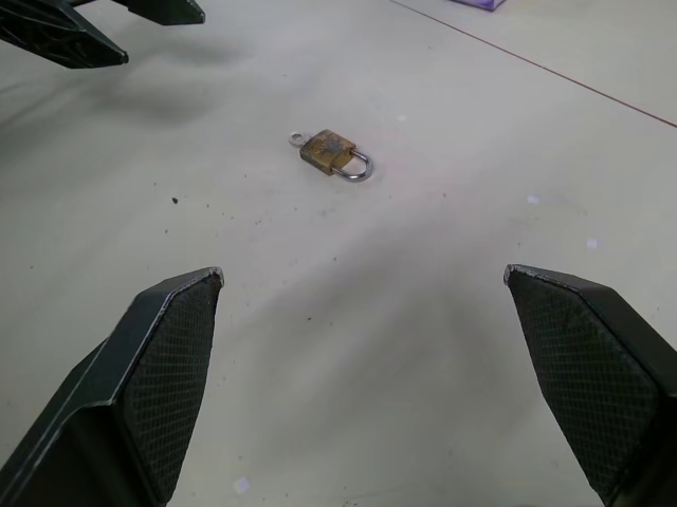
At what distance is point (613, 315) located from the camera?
69mm

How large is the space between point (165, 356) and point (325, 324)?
0.356 feet

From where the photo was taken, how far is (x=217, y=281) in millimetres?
99

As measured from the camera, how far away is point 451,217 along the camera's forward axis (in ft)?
0.649

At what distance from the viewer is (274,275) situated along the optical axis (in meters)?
0.193

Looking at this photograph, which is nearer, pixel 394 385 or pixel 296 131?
pixel 394 385

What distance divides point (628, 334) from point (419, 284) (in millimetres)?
112

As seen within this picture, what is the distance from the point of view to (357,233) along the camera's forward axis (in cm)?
20.0

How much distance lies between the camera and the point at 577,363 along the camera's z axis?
0.243 ft

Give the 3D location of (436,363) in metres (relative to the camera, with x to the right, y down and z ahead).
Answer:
(0.038, 0.041, 0.153)

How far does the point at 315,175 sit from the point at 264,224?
4.0cm

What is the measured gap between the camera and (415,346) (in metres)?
0.160

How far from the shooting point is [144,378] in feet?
0.205

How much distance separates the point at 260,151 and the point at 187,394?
186 mm

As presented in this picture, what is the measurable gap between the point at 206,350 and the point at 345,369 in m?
0.081

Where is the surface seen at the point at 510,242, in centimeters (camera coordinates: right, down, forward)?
(7.8, -0.4, 18.4)

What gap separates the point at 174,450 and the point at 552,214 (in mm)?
185

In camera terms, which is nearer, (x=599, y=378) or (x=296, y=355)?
(x=599, y=378)

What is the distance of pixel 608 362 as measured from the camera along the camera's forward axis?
0.216 feet

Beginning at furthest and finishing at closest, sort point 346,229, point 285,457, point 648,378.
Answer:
point 346,229, point 285,457, point 648,378

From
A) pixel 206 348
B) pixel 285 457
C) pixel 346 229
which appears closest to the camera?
pixel 206 348

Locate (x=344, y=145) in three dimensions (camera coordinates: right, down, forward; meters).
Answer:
(0.006, -0.060, 0.233)

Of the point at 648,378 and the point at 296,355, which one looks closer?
the point at 648,378
